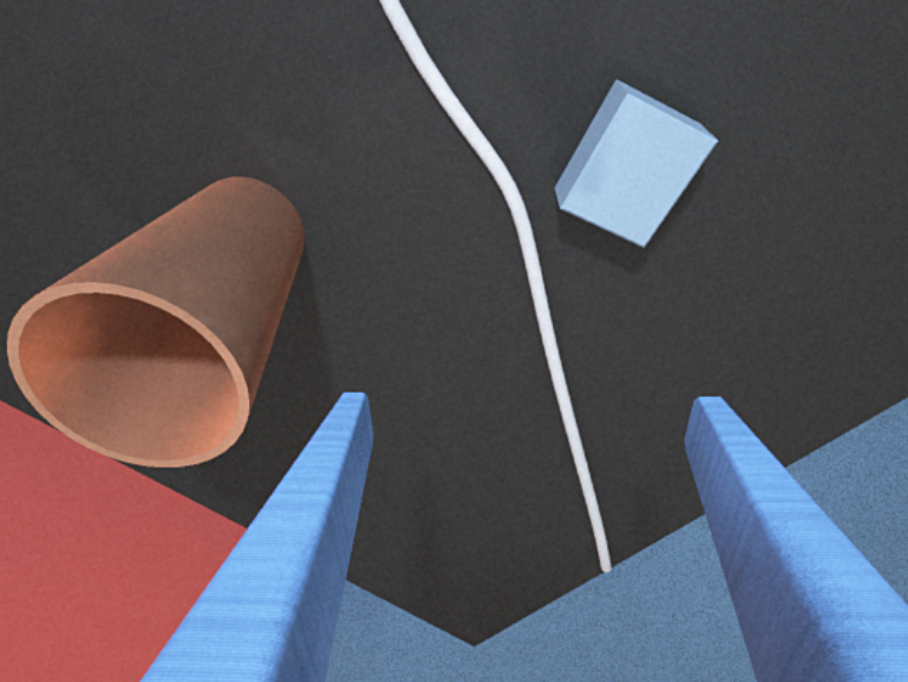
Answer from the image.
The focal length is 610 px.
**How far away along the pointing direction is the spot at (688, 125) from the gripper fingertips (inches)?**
3.9 inches ahead.

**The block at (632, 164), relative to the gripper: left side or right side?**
Right, I think.

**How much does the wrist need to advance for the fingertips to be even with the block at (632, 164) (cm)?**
9.8 centimeters.

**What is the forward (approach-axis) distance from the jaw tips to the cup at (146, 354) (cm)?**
About 5.3 centimeters along the axis.

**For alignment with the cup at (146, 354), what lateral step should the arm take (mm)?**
It comes to 133 millimeters to the left.

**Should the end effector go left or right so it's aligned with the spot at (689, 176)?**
For the spot at (689, 176), it's right.

